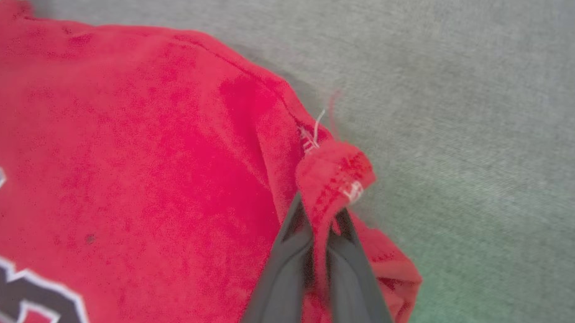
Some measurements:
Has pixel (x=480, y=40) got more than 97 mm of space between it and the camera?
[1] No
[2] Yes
[2]
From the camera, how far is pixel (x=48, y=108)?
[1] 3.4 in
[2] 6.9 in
[2]
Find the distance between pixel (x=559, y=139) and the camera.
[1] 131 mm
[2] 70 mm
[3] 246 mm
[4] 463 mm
[1]
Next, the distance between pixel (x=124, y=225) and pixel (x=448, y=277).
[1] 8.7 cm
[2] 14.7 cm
[2]
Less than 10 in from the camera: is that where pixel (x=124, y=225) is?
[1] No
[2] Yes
[2]
